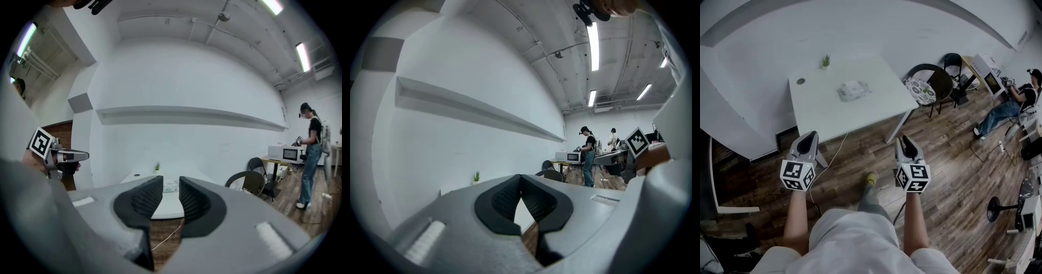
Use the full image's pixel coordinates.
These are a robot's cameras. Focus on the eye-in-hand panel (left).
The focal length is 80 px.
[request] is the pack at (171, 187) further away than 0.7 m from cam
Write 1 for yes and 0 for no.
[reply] 0
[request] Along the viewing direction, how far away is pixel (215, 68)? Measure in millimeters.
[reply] 974
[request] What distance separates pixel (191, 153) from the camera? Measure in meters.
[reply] 0.969
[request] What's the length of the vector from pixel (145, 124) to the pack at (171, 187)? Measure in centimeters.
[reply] 72.5
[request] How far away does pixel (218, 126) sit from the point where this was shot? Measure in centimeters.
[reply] 104.5
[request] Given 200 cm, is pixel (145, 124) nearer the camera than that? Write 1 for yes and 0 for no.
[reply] 1
